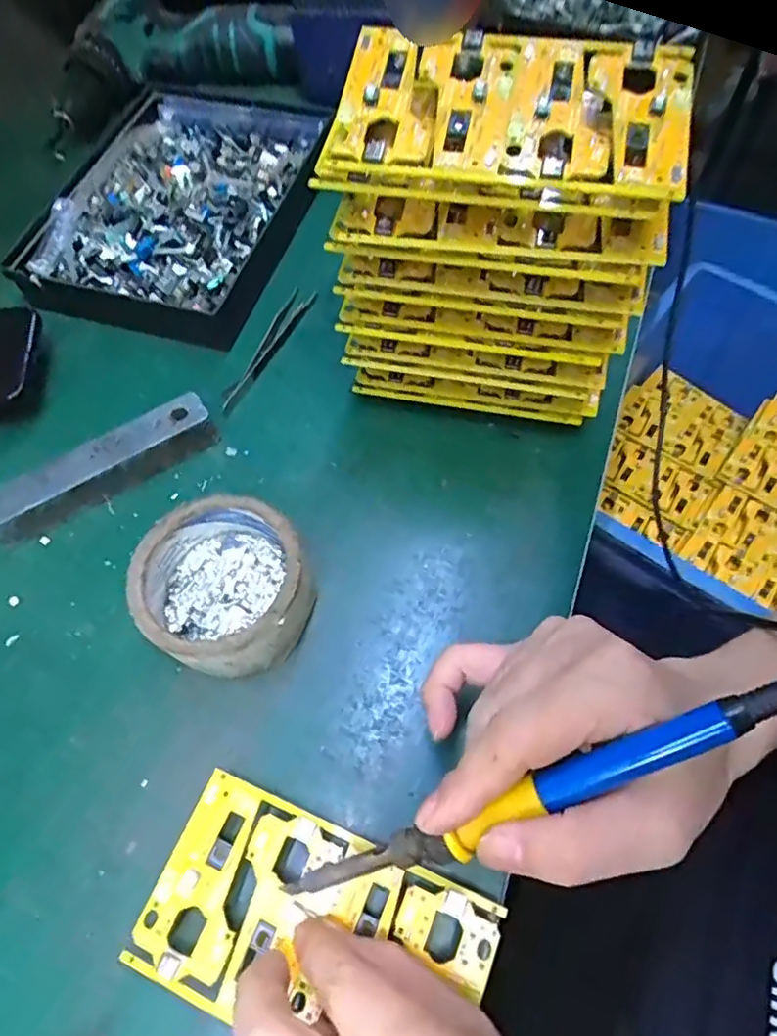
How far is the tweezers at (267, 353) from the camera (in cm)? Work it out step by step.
Edges: (313, 292), (222, 415)
True size across the view ≈ 10.5 cm
Apparent size = sqrt((313 - 222)^2 + (415 - 292)^2) = 153 px
Focal length ≈ 620 px
Depth = focal length * true size / apparent size = 620 * 10.5 / 153 = 42.5 cm
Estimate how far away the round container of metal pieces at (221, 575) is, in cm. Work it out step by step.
Edges: (125, 586), (315, 587)
True size across the view ≈ 9.9 cm
Apparent size = sqrt((315 - 125)^2 + (587 - 586)^2) = 190 px
Depth = focal length * true size / apparent size = 620 * 9.9 / 190 = 32.3 cm
